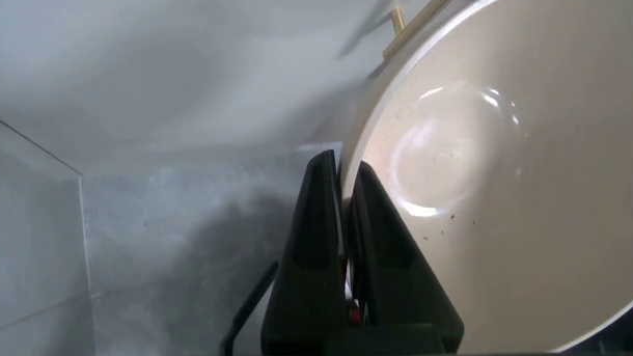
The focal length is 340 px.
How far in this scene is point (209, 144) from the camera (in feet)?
1.648

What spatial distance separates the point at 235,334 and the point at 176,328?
0.804ft

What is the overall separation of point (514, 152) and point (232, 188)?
66.1 centimetres

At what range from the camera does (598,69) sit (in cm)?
16.3

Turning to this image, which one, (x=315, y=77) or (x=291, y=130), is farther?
(x=291, y=130)

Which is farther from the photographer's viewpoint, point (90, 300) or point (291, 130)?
point (90, 300)

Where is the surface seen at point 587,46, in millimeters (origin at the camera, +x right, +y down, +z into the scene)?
(127, -62, 158)

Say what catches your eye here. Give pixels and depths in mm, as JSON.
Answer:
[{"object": "bowl", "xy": [493, 179], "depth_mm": 197}]

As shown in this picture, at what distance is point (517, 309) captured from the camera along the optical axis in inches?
6.57

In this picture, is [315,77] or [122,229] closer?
[315,77]

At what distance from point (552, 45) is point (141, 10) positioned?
0.229m

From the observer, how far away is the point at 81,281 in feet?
2.074

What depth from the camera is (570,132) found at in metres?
0.181

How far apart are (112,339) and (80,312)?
92 millimetres

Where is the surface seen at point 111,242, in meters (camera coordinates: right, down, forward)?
(-0.421, 0.132, 0.679)

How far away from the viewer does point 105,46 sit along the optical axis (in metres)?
0.231

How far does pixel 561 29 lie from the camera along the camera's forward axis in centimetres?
15.5

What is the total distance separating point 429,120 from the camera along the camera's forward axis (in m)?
0.179
